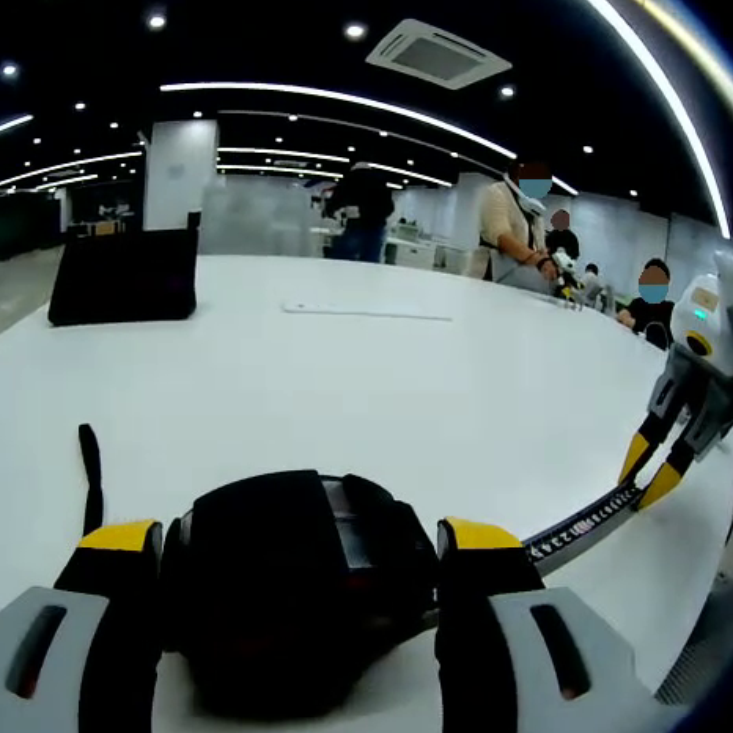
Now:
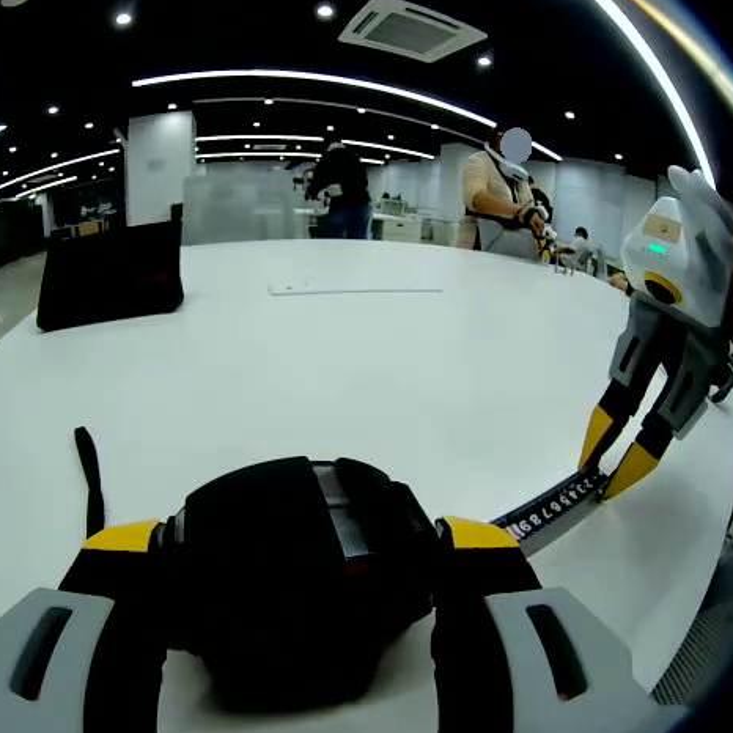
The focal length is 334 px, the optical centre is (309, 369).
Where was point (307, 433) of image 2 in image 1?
[314, 446]
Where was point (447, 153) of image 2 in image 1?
[465, 182]
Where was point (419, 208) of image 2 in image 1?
[433, 235]
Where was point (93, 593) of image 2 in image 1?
on the gripper
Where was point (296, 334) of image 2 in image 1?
[307, 351]
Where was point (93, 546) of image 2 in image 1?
[89, 544]
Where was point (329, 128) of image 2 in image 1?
[350, 148]
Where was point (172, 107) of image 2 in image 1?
[197, 115]
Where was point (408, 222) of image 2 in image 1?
[421, 249]
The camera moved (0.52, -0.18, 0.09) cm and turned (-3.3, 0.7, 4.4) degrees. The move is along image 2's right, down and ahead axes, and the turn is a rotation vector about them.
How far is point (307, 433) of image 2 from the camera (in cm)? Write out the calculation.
Same point in image 1: (314, 446)
Lens distortion: small
With the camera's turn undone = (314, 446) rotated by (3.3, -0.7, -4.4) degrees = (315, 426)
Shift in x = 315 − 307 = 8 px, too small to triangulate
Depth ≈ 23.2 cm
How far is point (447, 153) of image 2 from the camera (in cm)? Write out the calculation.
Same point in image 1: (465, 182)
Lens distortion: too large to triangulate
Depth ≈ 495.5 cm
